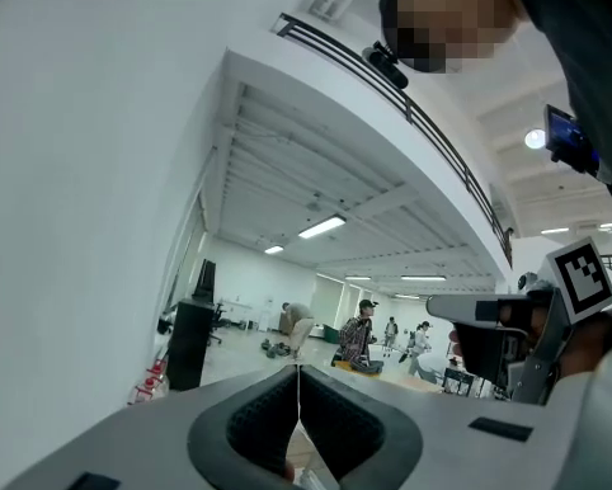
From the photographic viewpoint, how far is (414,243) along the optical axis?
3.372 metres

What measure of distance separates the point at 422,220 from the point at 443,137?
1251mm

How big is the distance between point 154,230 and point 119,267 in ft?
1.351

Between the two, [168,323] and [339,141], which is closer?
[339,141]

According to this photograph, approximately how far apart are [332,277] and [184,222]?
15.497 feet

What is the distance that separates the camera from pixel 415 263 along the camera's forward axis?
4.188m

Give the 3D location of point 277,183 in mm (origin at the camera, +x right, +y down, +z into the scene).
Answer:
(-406, -900, 2730)

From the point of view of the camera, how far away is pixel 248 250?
5533 millimetres

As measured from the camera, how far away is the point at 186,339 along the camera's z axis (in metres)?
1.677

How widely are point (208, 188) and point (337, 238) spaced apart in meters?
2.726

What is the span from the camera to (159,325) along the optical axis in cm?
216.3

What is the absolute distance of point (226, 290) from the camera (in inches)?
201.87

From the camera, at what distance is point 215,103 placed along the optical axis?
1221 mm

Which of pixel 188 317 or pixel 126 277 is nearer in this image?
pixel 126 277

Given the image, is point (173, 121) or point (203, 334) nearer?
point (173, 121)

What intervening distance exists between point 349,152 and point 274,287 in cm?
460.6

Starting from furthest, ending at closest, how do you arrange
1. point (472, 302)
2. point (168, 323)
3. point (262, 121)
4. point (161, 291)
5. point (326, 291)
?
point (326, 291) > point (168, 323) > point (262, 121) > point (161, 291) > point (472, 302)

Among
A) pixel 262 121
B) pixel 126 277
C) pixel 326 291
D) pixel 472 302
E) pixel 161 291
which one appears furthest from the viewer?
pixel 326 291

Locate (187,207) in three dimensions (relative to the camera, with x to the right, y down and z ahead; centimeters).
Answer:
(-113.5, -39.0, 166.4)

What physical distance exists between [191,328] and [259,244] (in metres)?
3.808

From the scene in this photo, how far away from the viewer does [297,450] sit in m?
1.066

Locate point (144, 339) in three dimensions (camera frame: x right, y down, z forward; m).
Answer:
(-1.327, 0.732, 1.132)

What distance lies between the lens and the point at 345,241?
4257 mm
